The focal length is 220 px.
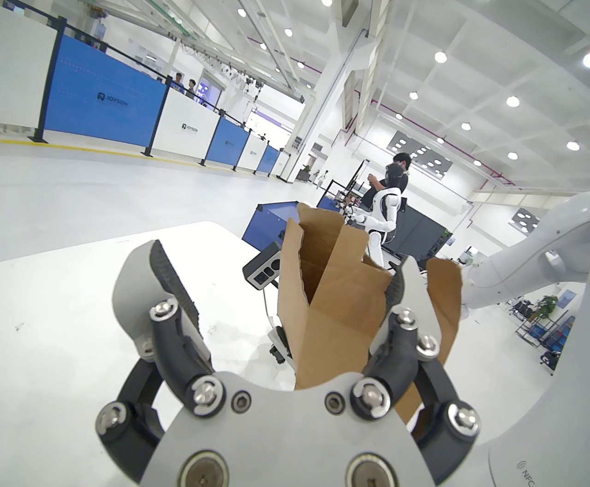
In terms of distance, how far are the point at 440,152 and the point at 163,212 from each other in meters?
7.804

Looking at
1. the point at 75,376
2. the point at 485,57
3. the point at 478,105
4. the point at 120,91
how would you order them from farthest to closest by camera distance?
the point at 478,105
the point at 485,57
the point at 120,91
the point at 75,376

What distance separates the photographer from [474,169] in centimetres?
627.3

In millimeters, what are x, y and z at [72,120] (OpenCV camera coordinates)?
(-2317, -1392, 2193)

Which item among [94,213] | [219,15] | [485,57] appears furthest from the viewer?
[219,15]

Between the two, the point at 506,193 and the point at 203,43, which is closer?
the point at 203,43

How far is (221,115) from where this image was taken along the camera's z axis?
404.9 cm

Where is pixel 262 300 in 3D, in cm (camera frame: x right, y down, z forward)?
(-6.4, 13.2, 56.9)

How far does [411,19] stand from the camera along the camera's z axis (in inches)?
149.83

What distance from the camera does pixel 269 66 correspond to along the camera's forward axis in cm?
646.0

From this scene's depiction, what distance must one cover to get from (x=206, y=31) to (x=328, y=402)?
8447mm

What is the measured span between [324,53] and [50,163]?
6.671 meters

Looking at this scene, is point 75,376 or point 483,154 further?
point 483,154

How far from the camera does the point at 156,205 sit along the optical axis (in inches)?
84.00

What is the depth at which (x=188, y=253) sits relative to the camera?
58.3cm

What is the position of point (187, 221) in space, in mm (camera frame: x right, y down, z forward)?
(-991, -283, 2191)

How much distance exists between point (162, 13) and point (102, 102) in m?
4.479

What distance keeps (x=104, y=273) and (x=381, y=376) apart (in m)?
0.494

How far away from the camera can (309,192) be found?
6.637m

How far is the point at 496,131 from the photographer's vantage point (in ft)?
16.363

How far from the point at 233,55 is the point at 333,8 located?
2967 millimetres

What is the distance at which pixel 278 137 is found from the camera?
6.637 metres
